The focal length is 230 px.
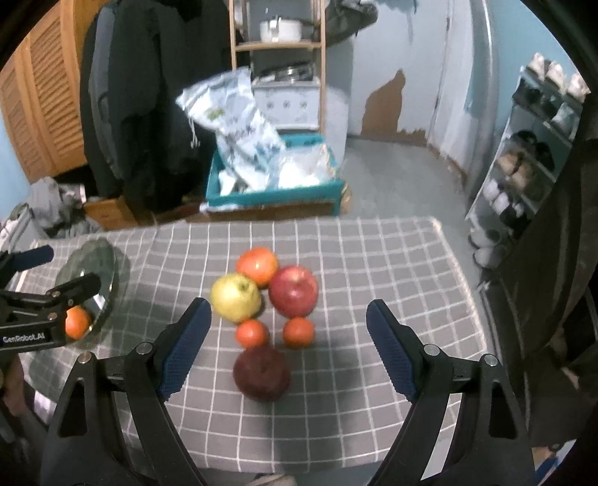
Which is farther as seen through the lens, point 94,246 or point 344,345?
point 94,246

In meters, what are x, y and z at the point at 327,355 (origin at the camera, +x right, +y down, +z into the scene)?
(0.054, 0.160, 0.293)

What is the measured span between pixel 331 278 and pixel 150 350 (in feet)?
1.077

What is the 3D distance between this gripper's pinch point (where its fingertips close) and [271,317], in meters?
0.224

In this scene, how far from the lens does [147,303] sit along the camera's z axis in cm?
32.4

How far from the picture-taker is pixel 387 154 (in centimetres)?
139.2

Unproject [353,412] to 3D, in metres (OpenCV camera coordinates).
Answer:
(0.081, 0.217, 0.227)

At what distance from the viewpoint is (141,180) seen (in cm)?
57.5

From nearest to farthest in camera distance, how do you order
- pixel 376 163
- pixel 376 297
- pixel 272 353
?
1. pixel 272 353
2. pixel 376 297
3. pixel 376 163

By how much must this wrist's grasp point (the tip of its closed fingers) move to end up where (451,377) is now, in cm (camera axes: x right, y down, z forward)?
(5.3, 0.9, -7.6)

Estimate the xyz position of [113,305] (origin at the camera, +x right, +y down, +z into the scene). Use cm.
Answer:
(-32.3, 11.8, 32.2)

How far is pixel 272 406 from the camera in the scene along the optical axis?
0.239 meters

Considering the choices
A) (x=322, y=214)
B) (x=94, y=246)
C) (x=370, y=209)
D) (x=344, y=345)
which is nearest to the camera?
(x=344, y=345)

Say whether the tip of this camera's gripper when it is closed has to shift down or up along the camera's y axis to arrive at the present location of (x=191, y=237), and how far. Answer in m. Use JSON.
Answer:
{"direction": "up", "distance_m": 0.046}

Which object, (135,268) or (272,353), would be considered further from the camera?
(135,268)

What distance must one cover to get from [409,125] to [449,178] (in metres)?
0.527

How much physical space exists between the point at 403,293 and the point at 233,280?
0.877 ft

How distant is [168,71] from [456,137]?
5.698 ft

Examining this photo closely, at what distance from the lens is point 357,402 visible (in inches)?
9.34

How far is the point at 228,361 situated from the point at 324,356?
0.136 m

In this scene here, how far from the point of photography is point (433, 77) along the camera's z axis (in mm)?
1086

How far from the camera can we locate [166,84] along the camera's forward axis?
17.86 inches

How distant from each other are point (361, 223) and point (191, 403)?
41.4 cm

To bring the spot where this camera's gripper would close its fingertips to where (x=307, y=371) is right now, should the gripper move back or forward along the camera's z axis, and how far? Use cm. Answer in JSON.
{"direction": "forward", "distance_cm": 14.8}

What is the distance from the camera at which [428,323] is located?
29.7 centimetres

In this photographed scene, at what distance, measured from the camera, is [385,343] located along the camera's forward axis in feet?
0.280

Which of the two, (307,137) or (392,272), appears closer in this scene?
(392,272)
